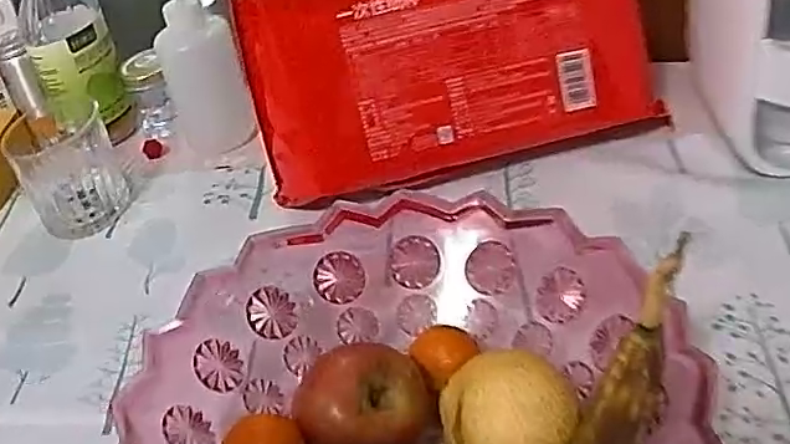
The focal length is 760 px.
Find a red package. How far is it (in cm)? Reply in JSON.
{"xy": [457, 56], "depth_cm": 48.6}
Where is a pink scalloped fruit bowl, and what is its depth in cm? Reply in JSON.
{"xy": [403, 264], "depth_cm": 42.8}
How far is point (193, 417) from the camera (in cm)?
37.1
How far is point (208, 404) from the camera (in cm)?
38.0
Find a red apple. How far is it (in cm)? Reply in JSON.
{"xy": [360, 398], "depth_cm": 35.0}
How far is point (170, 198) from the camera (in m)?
0.58
